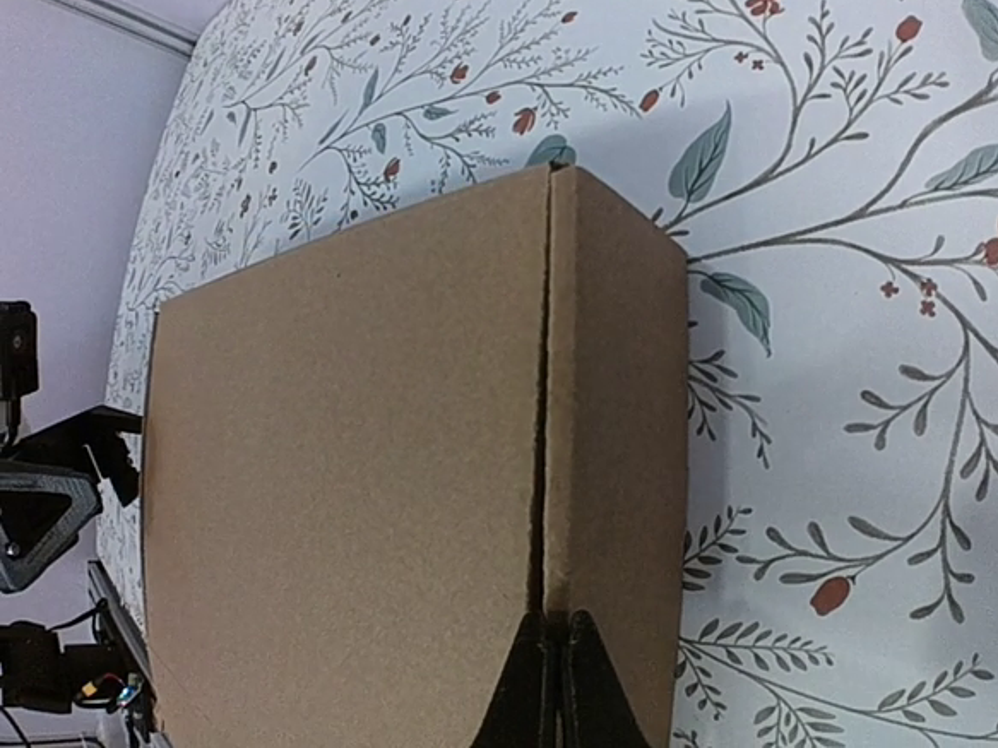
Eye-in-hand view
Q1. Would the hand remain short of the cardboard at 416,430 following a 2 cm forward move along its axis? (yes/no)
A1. yes

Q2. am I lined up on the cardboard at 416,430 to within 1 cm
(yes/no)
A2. no

